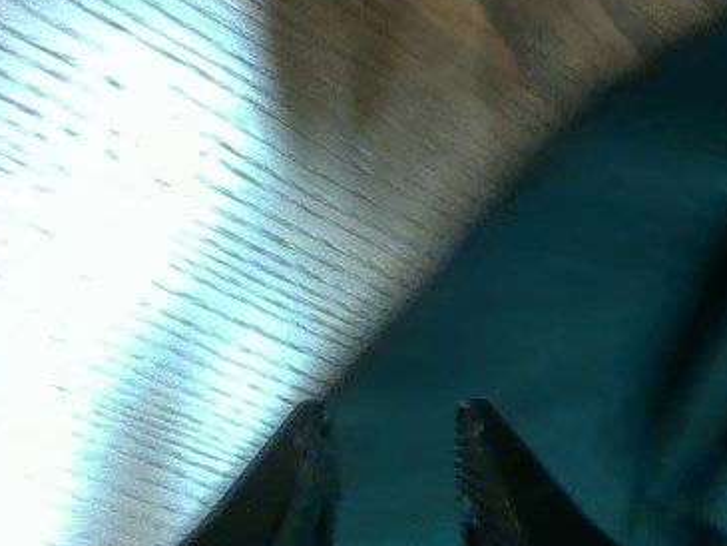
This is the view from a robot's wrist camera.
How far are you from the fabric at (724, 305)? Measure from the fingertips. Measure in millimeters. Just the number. 100
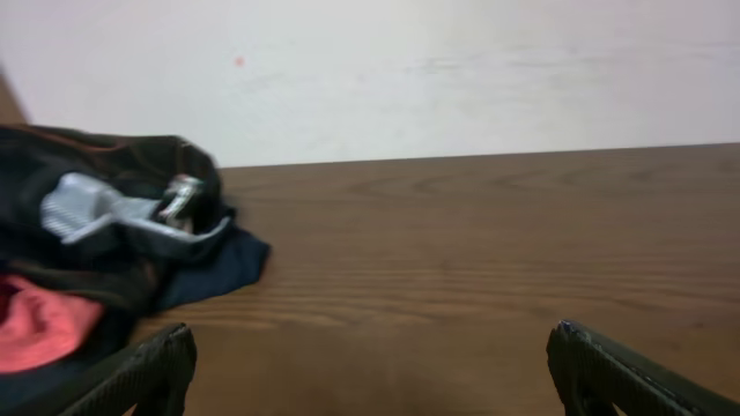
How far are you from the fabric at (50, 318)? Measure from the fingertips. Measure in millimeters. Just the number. 293
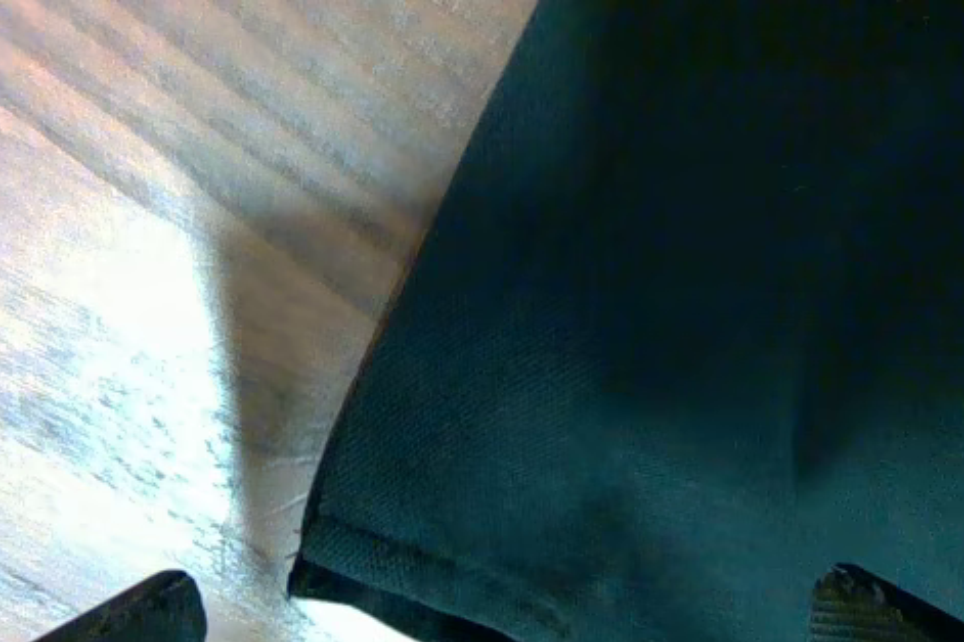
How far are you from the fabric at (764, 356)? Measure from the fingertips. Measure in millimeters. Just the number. 58
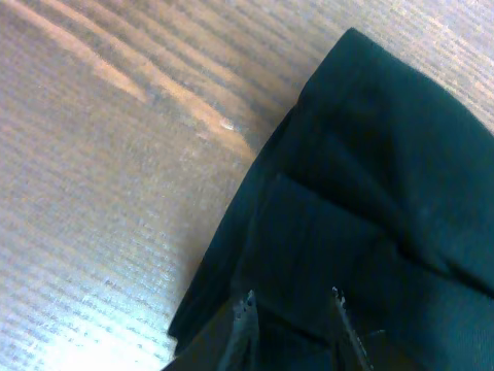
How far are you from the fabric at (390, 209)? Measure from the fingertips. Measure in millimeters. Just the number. 80
